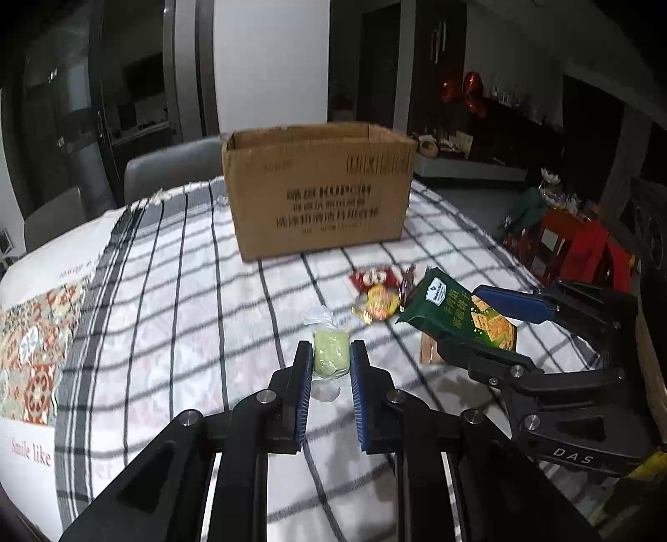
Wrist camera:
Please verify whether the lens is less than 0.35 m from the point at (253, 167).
Yes
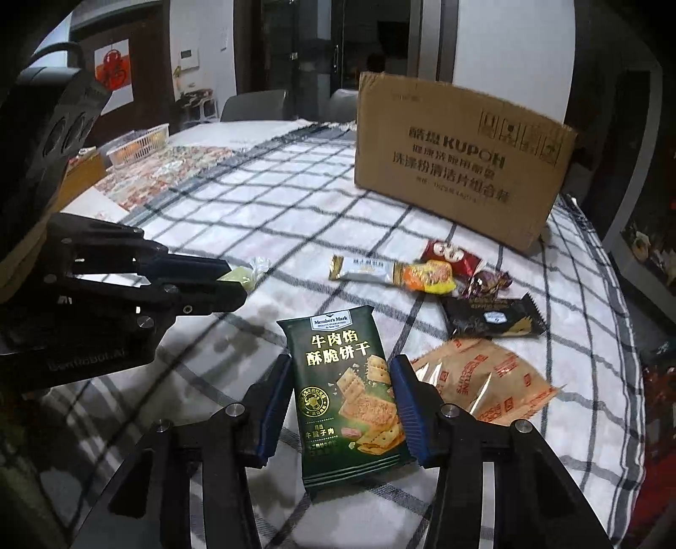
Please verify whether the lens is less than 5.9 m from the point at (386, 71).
Yes
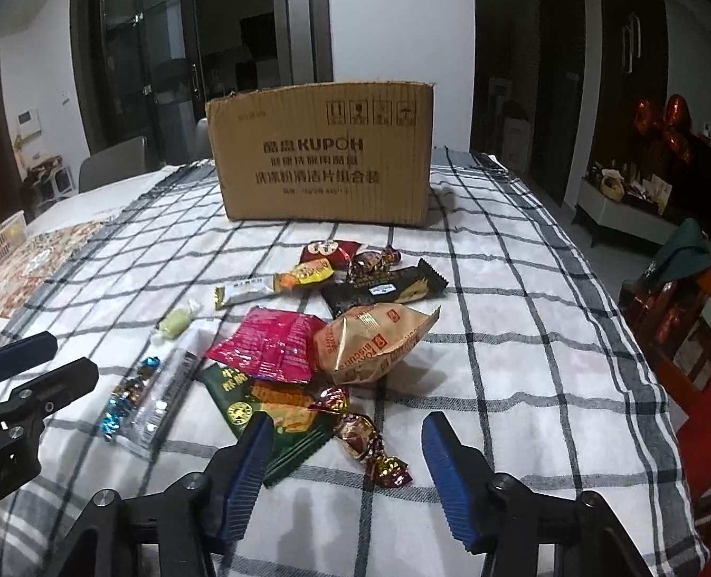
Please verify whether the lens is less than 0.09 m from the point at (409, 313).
No
